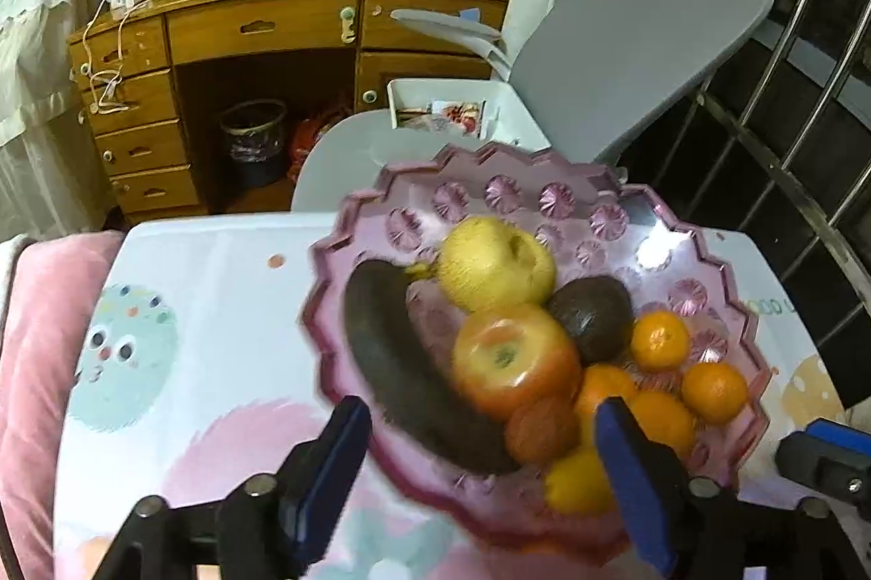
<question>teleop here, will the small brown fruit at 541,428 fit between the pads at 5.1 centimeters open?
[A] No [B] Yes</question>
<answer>[B] Yes</answer>
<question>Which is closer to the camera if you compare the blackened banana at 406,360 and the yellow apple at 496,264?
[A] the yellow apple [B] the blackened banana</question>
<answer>[B] the blackened banana</answer>
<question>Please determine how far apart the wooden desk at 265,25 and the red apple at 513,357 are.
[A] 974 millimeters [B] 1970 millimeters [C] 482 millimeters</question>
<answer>[A] 974 millimeters</answer>
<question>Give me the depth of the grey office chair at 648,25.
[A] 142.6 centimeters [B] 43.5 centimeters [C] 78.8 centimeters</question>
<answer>[B] 43.5 centimeters</answer>
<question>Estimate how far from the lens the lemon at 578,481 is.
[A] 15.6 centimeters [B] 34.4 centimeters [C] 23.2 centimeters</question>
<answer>[A] 15.6 centimeters</answer>
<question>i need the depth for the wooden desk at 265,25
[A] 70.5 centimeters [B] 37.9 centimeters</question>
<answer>[A] 70.5 centimeters</answer>
